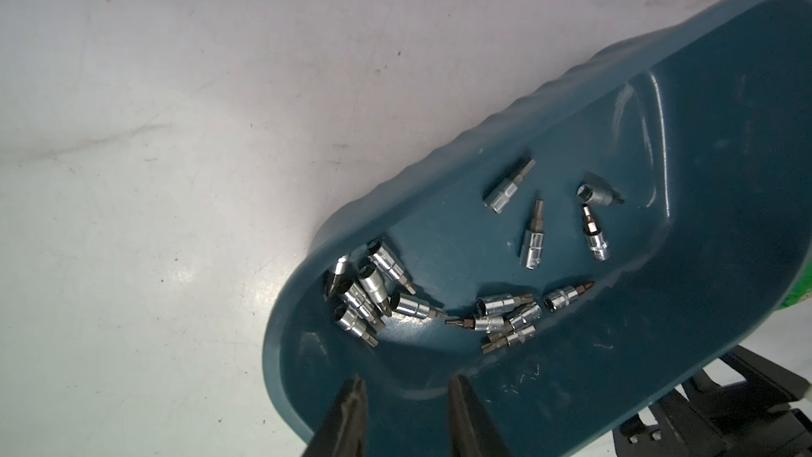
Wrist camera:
Are my finger tips less than 0.1m off from the dark teal storage box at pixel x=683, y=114? (yes/no)
Answer:
no
